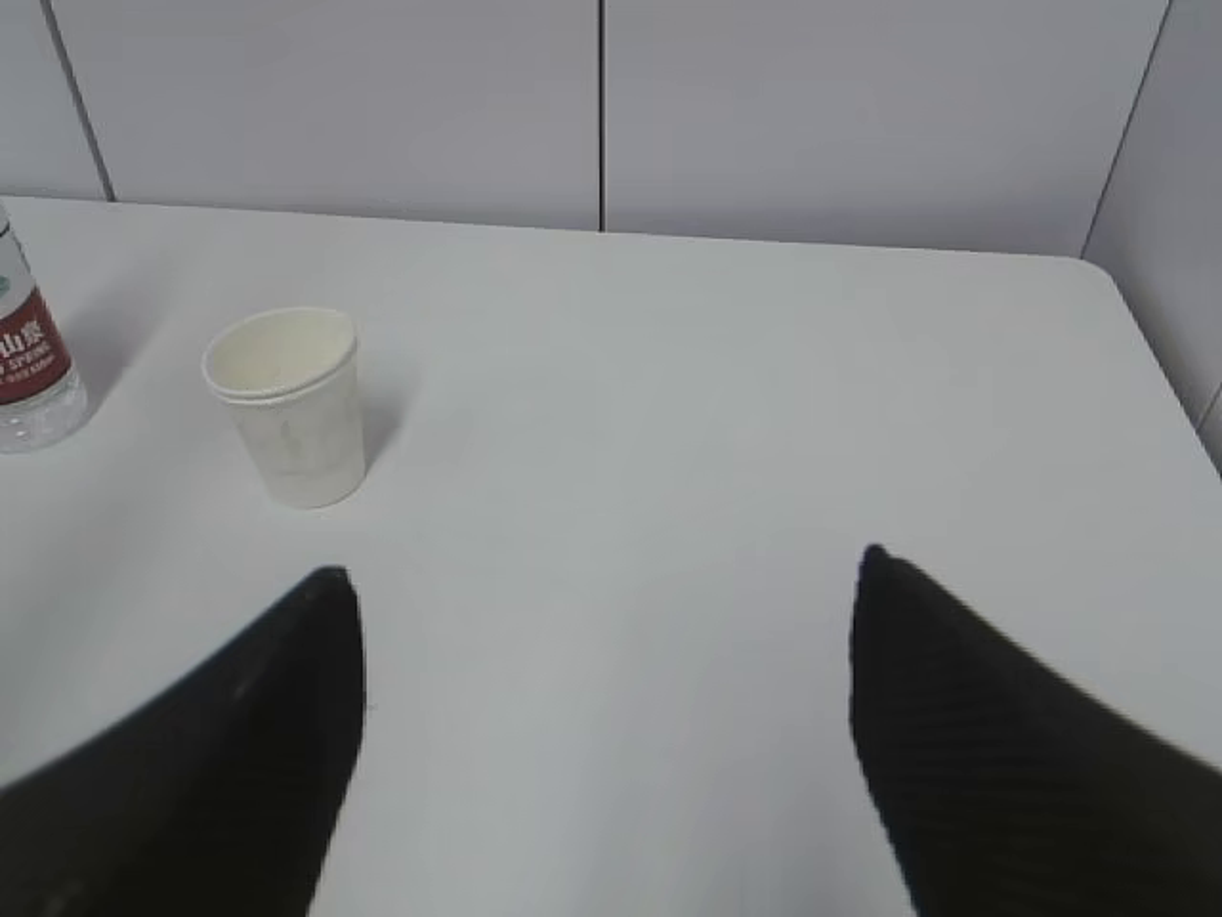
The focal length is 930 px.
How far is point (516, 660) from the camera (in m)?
0.437
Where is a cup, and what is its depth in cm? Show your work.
Pixel: (281, 367)
Edges: (276, 311), (290, 505)
Apparent size = sqrt((290 - 276)^2 + (505 - 311)^2) = 195 px
Actual size: about 10.4 cm
Depth = focal length * actual size / apparent size = 930 * 10.4 / 195 = 49.6 cm
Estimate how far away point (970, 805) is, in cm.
8.7
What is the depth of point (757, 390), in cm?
59.5
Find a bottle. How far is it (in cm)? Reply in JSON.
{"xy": [44, 402], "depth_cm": 53.3}
